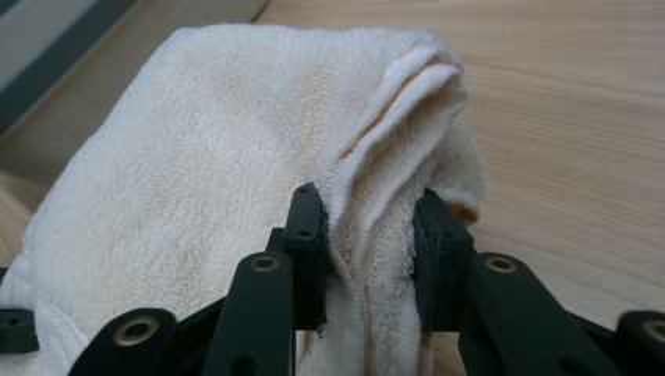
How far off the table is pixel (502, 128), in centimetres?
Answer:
Its height is 0.0 cm.
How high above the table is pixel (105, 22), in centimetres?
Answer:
Its height is 7.8 cm.
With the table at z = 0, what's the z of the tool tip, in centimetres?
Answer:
The drop is 4.7 cm.
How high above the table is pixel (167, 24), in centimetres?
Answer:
Its height is 5.1 cm.
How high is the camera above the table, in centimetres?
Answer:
It's 14.4 cm up.
